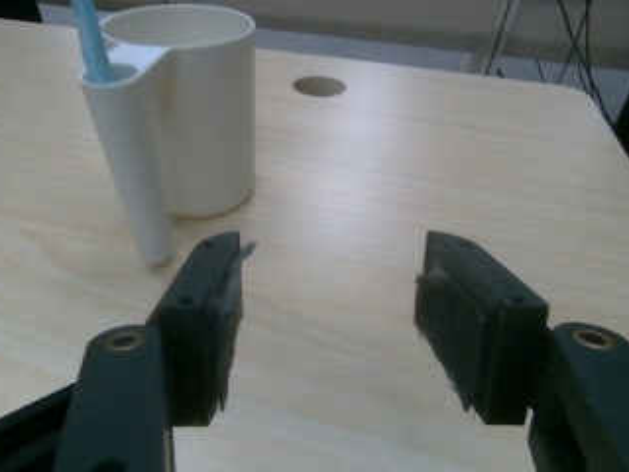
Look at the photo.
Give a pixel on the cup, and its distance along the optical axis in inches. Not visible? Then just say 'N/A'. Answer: [203, 118], 8 in
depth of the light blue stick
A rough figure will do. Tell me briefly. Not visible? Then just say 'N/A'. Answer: Maybe 5 in.
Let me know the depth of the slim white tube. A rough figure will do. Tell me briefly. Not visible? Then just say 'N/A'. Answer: That's 7 in.
